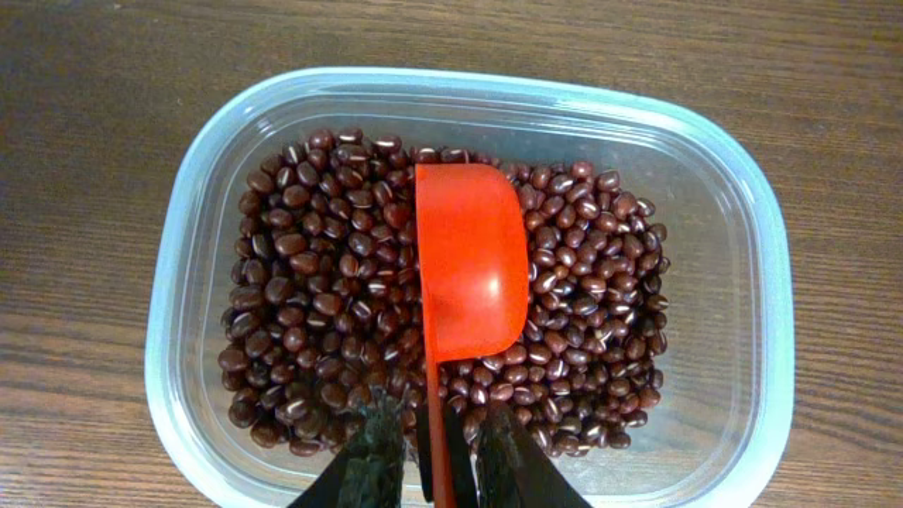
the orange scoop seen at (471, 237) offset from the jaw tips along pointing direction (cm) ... 3.5
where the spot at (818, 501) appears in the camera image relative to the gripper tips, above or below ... below
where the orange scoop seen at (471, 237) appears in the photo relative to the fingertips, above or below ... above
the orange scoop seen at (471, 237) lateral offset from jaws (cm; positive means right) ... 0.6
